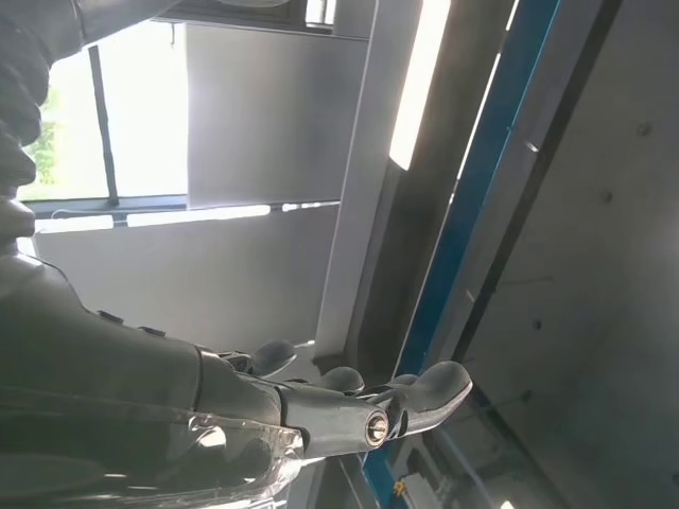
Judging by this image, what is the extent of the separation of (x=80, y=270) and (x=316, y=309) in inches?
51.67

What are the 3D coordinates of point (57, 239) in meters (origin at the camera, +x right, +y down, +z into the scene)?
(-1.287, -0.070, 2.097)

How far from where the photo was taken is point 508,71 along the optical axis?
1340mm

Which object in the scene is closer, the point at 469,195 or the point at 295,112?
the point at 469,195

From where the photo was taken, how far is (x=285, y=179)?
2402 mm

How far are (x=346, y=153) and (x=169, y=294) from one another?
1206 millimetres

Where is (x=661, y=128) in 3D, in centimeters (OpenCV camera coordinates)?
(113.9, -44.5, 158.6)

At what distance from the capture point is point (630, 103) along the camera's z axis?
5.492 ft

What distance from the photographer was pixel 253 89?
2.14m

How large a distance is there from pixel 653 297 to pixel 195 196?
2009mm

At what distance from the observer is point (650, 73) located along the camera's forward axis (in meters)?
1.60

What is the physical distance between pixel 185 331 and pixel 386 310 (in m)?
1.21

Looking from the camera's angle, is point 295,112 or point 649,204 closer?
point 649,204

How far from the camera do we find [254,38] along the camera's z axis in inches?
80.37

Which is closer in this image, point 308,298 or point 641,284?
point 641,284

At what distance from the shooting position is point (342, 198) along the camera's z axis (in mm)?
2510

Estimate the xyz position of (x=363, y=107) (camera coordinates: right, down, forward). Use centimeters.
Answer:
(12.2, -74.8, 233.0)

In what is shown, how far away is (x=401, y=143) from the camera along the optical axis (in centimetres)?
180.5

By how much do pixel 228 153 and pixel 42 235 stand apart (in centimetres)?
91.0

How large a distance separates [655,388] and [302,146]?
1.85 metres

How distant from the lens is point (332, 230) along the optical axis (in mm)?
2648
